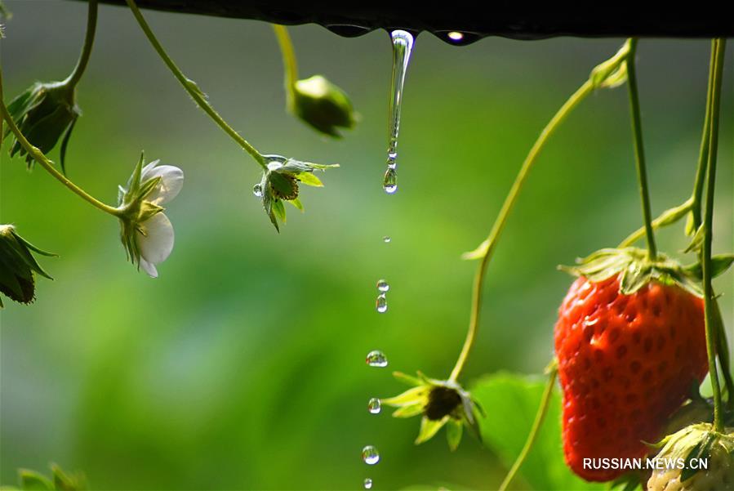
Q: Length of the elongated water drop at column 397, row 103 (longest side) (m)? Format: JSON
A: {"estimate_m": 0.029}
